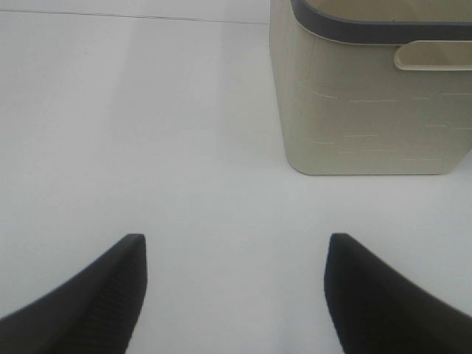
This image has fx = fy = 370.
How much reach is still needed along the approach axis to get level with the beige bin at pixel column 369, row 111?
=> 0.267 m in the pointing direction.
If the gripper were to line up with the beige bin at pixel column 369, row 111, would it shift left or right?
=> The answer is right.
